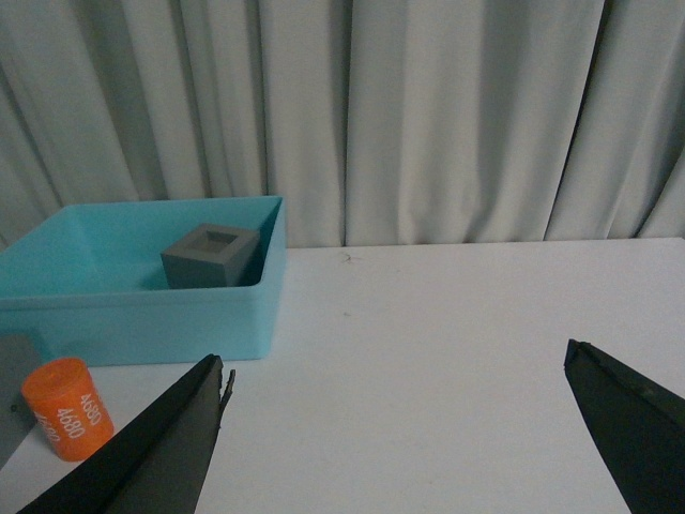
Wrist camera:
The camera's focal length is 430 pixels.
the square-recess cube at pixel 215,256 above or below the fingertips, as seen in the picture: Above.
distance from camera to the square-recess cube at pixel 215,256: 20 inches.
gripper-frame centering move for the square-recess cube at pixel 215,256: Left: 6 inches, down: 7 inches.
